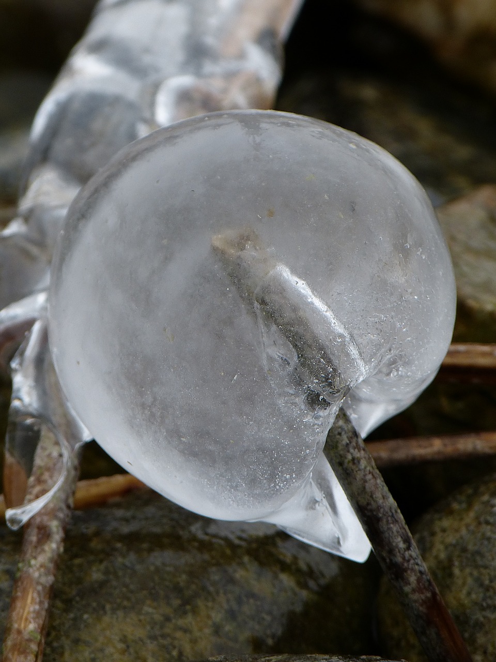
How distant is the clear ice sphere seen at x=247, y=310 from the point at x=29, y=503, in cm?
Approx. 4.5 centimetres
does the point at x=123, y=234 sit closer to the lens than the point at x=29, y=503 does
Yes
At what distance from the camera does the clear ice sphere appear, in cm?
Approx. 10.1 centimetres
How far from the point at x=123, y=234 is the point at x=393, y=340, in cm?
Approx. 3.3 centimetres
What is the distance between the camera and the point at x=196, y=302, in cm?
Approx. 10.1 centimetres
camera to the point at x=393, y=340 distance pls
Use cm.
Approx. 11.0 centimetres
